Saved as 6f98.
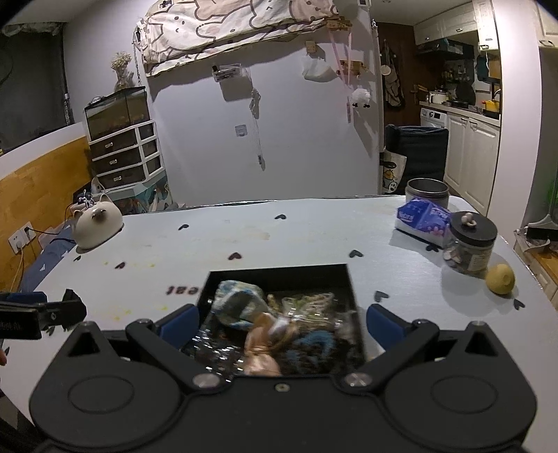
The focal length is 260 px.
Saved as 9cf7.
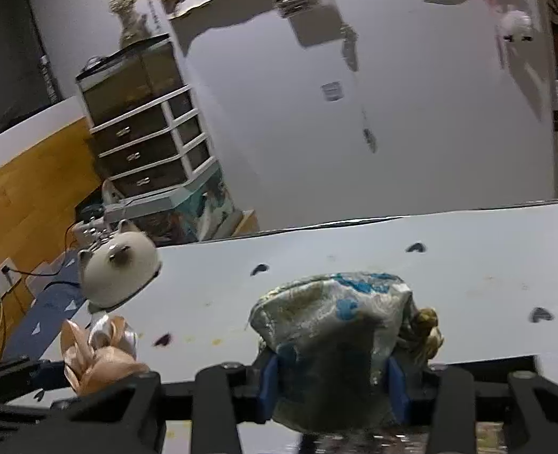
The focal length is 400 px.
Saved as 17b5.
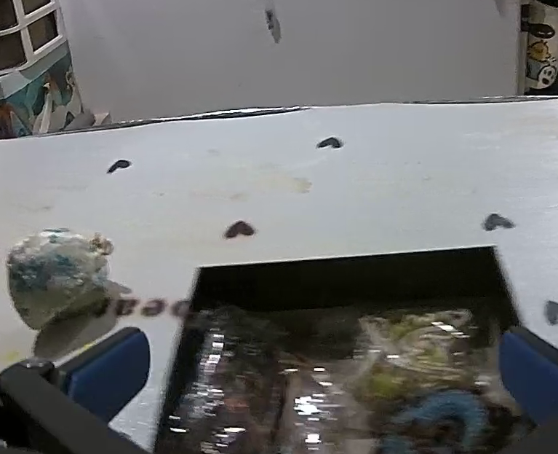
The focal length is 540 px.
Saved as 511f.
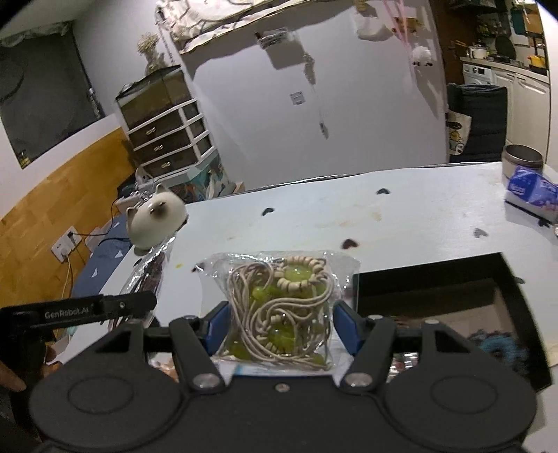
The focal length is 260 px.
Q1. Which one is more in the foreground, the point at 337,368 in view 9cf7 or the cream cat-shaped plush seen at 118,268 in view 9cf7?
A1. I'd say the point at 337,368 in view 9cf7.

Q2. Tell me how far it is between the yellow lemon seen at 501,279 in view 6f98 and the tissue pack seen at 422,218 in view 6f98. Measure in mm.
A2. About 207 mm, straight-line.

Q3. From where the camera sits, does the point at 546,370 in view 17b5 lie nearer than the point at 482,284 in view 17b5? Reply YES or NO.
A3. YES

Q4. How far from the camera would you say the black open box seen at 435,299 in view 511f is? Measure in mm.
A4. Estimated at 289 mm.

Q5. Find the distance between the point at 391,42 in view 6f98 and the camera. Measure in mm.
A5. Its depth is about 2303 mm.

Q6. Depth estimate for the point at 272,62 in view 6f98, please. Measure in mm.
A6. Close to 996 mm.

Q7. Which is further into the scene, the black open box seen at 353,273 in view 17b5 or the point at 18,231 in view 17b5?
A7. It's the point at 18,231 in view 17b5.

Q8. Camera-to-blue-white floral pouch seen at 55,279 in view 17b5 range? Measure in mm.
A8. 404 mm, roughly.

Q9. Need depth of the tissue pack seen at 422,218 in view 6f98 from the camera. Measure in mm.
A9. The camera is 472 mm from the tissue pack seen at 422,218 in view 6f98.

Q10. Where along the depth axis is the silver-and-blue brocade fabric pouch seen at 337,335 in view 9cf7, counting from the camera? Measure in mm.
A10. Roughly 117 mm.

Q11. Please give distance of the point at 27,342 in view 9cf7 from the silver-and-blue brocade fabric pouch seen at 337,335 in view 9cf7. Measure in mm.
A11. Straight line: 1160 mm.

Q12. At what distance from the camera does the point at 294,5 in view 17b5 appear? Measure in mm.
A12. Close to 1206 mm.

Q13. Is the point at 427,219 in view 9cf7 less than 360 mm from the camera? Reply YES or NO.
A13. NO

